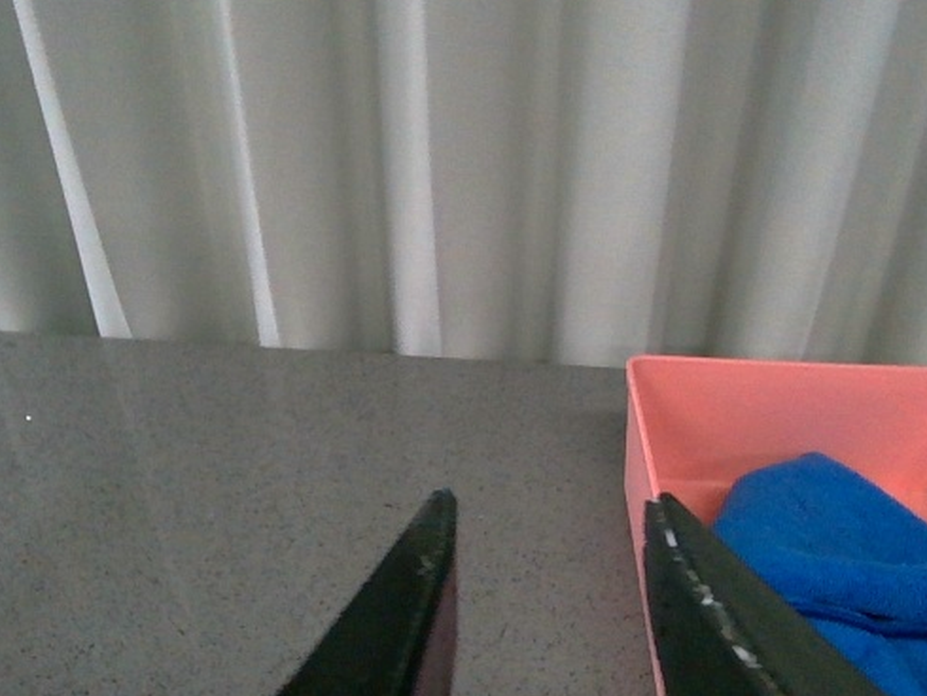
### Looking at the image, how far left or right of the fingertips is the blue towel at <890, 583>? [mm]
204 mm to the right, roughly.

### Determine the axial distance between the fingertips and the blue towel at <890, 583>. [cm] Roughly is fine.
Close to 19 cm.

